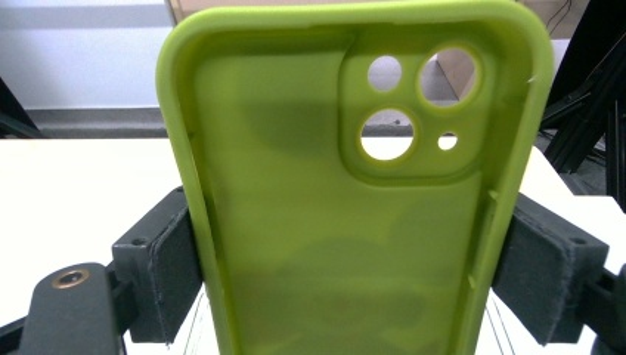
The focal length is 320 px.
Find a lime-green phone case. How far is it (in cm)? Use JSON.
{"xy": [347, 222], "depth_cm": 7.7}
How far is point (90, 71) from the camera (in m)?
1.304
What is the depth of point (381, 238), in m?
0.079
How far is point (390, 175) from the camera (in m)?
0.073
